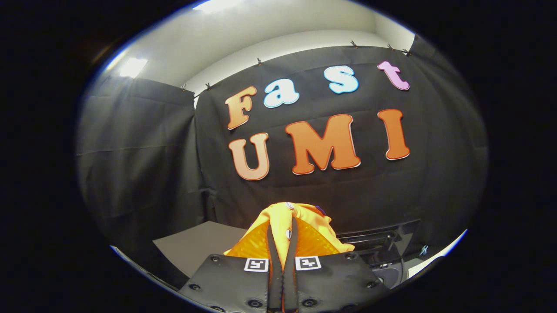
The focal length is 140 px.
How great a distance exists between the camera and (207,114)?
1058 mm

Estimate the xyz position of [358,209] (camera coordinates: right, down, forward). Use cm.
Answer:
(41.5, 29.3, 65.6)

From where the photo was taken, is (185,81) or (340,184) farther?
(185,81)

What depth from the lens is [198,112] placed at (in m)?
1.07

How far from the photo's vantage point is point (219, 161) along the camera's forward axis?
1028mm

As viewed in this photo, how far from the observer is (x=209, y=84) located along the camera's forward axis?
120.7cm

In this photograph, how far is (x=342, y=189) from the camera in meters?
0.69

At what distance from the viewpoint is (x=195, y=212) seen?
0.86 metres

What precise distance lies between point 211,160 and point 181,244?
0.81 metres

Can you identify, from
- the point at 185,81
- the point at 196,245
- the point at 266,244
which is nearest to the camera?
the point at 266,244

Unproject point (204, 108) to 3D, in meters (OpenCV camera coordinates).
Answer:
(-0.707, -0.556, 1.068)

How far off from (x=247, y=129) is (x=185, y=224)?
3.107 feet

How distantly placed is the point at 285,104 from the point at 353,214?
85.3cm

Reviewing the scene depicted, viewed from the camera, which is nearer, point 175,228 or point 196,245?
point 196,245

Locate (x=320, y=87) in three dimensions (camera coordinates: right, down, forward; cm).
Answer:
(23.2, -52.3, 73.6)

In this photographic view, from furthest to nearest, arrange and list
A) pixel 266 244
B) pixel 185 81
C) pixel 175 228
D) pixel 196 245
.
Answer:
1. pixel 185 81
2. pixel 175 228
3. pixel 196 245
4. pixel 266 244

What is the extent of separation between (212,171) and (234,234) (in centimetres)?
72.6

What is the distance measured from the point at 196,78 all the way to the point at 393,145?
226.3 centimetres

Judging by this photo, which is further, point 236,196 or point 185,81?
point 185,81

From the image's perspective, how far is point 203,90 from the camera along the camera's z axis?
1.20m

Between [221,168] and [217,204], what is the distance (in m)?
0.33

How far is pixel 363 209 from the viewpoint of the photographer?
0.65m

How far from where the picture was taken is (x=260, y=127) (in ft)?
2.89
